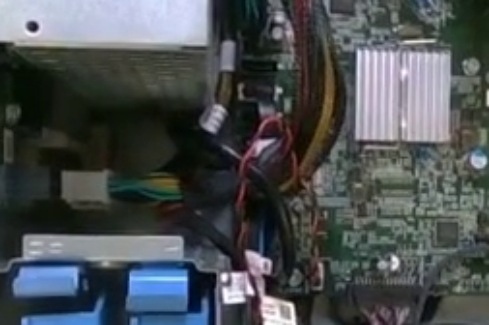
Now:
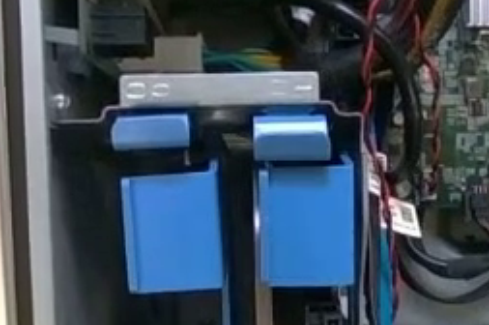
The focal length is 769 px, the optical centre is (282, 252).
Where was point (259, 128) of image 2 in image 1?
[133, 282]
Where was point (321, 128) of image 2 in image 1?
[183, 282]
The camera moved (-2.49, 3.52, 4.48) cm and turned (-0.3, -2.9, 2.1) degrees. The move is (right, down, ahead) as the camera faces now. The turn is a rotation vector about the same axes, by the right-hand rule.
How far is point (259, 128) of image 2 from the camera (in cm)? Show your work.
In image 1: (133, 282)
Lens distortion: small
Without the rotation = (133, 282) rotated by (0.3, 2.9, -2.1) degrees = (174, 282)
Shift in y = 282 - 128 = 154 px
Pixels from centre = 282 - 252 = 30 px
Depth = (focal length × move down - pixels from centre × move ahead) / shift = (769 × 3.52 - 30 × 4.48) / 154 = (2706.88 - 134.4) / 154 = 2572.48 / 154 = 16.7 cm
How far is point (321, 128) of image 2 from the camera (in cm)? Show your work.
In image 1: (183, 282)
Lens distortion: small
Without the rotation = (183, 282) rotated by (0.3, 2.9, -2.1) degrees = (223, 281)
Shift in y = 281 - 128 = 153 px
Pixels from centre = 281 - 252 = 29 px
Depth = (focal length × move down - pixels from centre × move ahead) / shift = (769 × 3.52 - 29 × 4.48) / 153 = (2706.88 - 129.92) / 153 = 2576.96 / 153 = 16.8 cm
